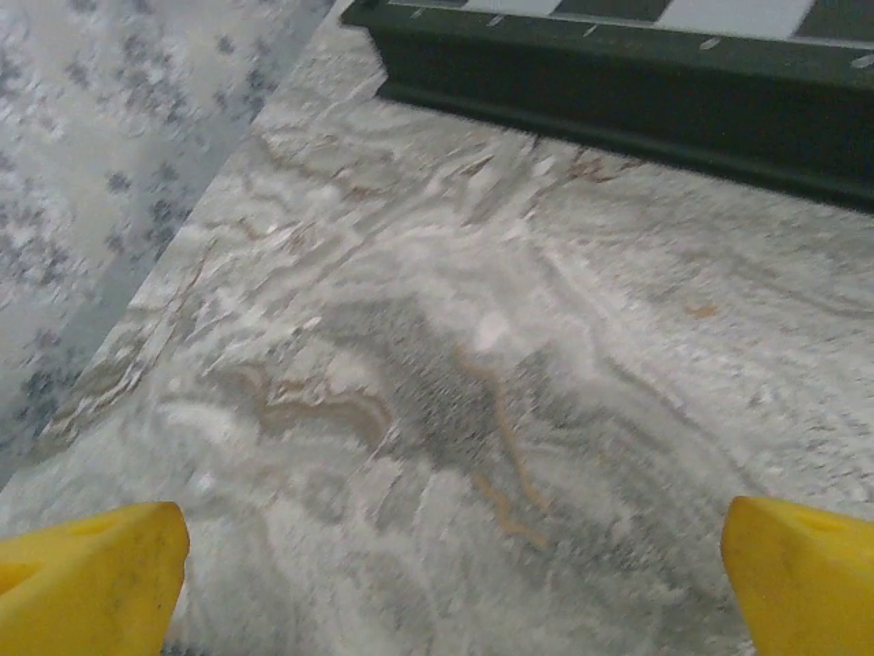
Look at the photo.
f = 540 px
(1) In the direction the gripper is pointing, how far off is the black-and-white checkerboard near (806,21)? Measure in cm. Round it. Don't use digits.
Solution: eleven centimetres
(2) Relative to the hand, does the black-and-white checkerboard fall on the left or right?
Solution: right
(3) Which vertical way does the arm shift, in its camera's picture, to aim straight at the black-and-white checkerboard?
Solution: up
